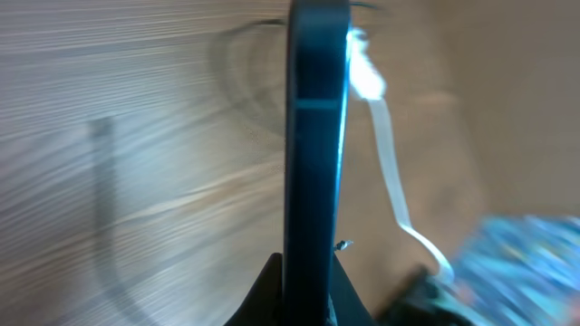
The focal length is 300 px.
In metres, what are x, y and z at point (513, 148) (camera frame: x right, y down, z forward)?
(0.628, -0.044, 0.823)

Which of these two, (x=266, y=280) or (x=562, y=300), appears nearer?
(x=266, y=280)

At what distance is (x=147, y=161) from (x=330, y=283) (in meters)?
0.37

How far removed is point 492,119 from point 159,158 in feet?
2.90

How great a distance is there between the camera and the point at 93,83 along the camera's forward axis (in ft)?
1.17

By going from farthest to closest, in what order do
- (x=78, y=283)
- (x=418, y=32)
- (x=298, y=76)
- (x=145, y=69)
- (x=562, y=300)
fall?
(x=562, y=300) → (x=418, y=32) → (x=145, y=69) → (x=78, y=283) → (x=298, y=76)

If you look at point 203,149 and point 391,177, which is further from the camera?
point 391,177

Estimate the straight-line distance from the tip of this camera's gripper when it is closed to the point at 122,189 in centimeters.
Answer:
33.7

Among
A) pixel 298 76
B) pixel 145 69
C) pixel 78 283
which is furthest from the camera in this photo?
pixel 145 69

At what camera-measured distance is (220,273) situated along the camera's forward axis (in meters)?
0.42

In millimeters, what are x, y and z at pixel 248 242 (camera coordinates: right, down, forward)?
(-64, 120, 448)

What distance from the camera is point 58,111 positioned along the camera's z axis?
13.17 inches

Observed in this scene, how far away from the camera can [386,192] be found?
25.44 inches

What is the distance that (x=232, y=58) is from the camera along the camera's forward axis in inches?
18.51

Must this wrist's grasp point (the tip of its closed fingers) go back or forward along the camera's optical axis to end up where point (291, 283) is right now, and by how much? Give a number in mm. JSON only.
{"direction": "back", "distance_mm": 34}

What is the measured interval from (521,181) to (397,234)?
1.559 feet

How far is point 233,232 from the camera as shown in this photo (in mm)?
436

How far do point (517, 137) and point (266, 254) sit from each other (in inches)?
30.63

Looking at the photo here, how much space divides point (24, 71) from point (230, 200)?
28.2 centimetres

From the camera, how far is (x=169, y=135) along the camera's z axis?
0.40 metres

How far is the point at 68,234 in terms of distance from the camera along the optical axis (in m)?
0.33

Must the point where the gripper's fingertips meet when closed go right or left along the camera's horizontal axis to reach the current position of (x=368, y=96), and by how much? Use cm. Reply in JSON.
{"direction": "right", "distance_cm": 16.4}

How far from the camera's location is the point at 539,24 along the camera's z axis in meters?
0.70

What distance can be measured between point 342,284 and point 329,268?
12 mm

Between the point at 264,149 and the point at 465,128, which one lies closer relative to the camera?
the point at 264,149

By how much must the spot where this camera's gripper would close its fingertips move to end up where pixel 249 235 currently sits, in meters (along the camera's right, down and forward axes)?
(-0.062, 0.077, 0.354)

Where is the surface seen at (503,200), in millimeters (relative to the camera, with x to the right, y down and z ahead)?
(643, 112, 883)
